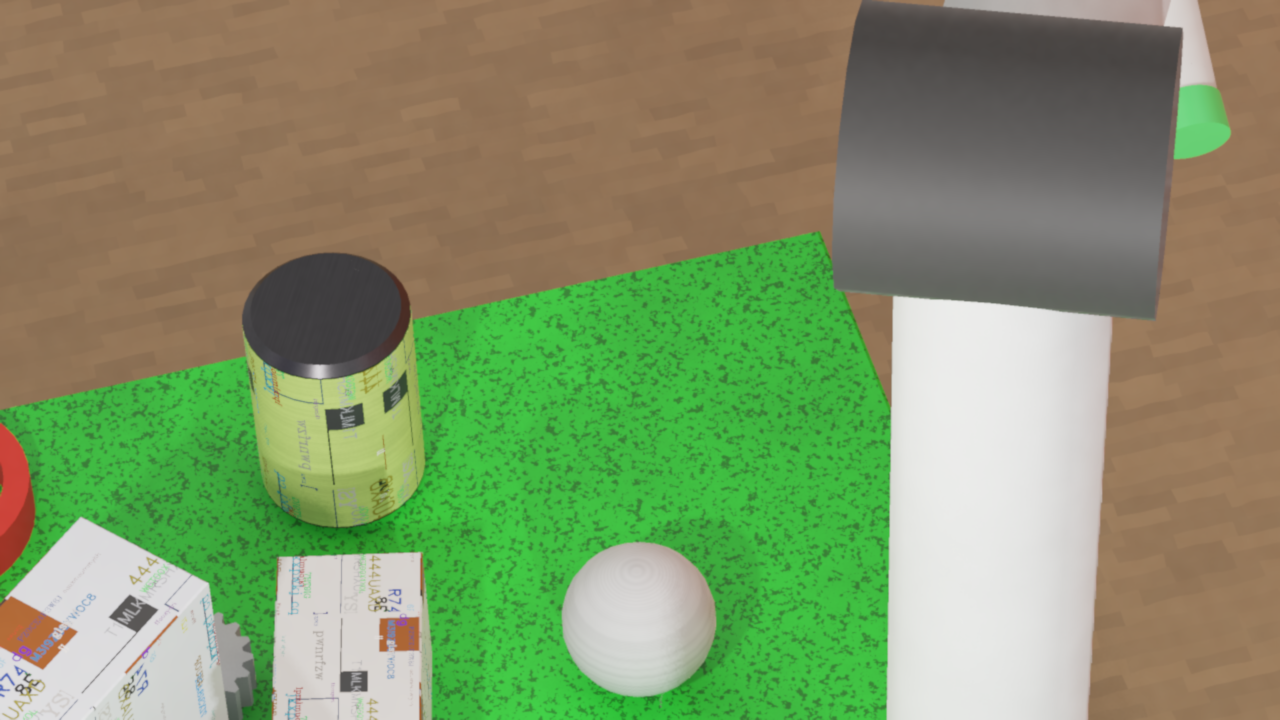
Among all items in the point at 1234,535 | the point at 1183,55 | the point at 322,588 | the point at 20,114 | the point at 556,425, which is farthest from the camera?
the point at 20,114

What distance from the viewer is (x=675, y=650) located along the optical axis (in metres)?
2.186

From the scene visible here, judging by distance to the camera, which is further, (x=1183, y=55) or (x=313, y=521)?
(x=313, y=521)

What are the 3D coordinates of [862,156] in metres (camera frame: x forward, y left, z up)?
(1.537, -0.067, 0.061)

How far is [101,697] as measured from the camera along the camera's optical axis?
201.5 cm

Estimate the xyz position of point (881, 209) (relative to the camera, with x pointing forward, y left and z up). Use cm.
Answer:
(154.0, -7.3, 4.5)

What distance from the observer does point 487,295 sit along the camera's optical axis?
325.1 cm

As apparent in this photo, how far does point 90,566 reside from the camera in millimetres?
2059

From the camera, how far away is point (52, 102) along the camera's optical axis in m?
3.375

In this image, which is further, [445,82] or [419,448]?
[445,82]

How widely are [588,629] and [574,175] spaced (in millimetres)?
1154

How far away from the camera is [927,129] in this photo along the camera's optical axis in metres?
1.534

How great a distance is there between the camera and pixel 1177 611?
10.060 feet

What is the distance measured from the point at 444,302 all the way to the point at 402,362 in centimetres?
101.3

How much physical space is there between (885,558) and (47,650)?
0.423 metres

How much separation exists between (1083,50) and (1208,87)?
483 mm

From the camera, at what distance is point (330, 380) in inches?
87.17
